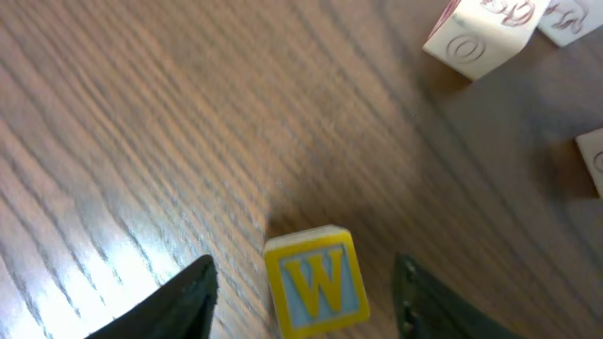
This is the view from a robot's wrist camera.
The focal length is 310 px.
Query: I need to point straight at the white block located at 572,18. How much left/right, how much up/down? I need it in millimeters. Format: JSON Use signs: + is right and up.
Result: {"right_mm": 123, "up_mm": 76}
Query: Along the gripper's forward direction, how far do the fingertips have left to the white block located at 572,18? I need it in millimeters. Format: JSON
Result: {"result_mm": 81}
